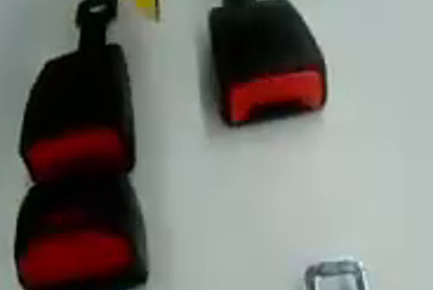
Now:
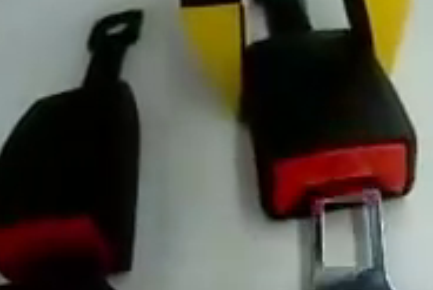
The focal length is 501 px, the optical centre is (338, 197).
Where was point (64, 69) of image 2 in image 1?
[58, 40]
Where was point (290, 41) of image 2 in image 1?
[240, 8]
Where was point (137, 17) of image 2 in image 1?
out of view
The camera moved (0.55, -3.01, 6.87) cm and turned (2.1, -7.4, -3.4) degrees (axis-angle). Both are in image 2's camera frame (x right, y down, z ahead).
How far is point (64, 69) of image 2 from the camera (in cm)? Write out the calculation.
In image 1: (58, 40)
Lens distortion: too large to triangulate
Depth by eye ≈ 22.6 cm
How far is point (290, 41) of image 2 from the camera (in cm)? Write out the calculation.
In image 1: (240, 8)
Lens distortion: too large to triangulate
Depth by eye ≈ 18.4 cm
